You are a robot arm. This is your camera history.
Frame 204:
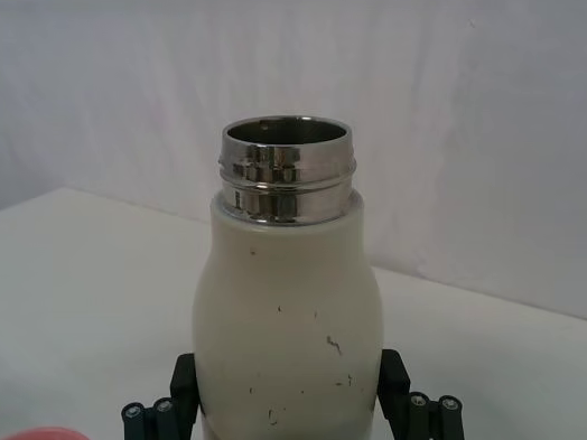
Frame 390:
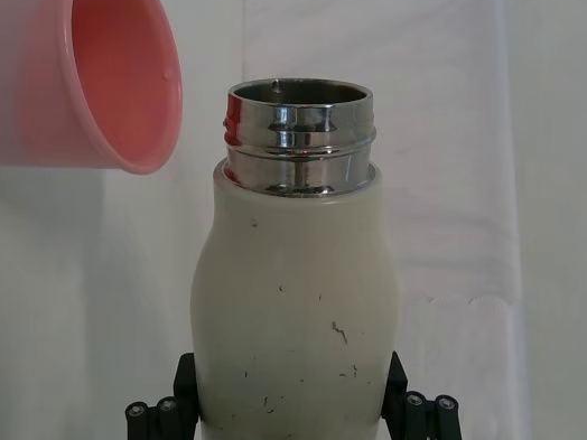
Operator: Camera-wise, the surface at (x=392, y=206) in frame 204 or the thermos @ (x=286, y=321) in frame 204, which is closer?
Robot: The thermos @ (x=286, y=321) in frame 204
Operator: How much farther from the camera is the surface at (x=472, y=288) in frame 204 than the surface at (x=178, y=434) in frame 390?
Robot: 303 mm
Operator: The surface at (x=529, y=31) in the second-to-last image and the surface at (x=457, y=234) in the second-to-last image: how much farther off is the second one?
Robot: About 92 mm
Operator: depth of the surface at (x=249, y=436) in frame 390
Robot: About 140 mm
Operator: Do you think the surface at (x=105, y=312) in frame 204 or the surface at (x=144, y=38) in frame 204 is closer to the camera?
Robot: The surface at (x=105, y=312) in frame 204
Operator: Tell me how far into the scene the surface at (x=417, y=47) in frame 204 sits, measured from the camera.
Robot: About 372 mm
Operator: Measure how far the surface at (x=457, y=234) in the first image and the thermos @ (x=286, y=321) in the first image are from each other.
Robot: About 335 mm
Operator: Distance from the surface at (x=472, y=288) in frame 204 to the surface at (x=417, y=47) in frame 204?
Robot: About 235 mm
